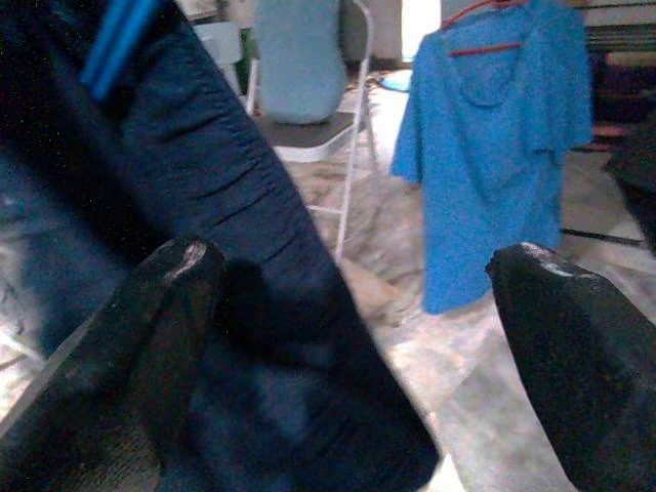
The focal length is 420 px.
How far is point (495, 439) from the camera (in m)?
0.835
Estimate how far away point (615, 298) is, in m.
0.070
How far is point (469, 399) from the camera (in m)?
0.899
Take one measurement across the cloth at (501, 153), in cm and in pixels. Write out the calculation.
Actual size ≈ 44.3 cm
Opposite edges: (397, 175), (588, 136)
Size in pixels = sqrt((588 - 397)^2 + (175 - 136)^2) = 195 px
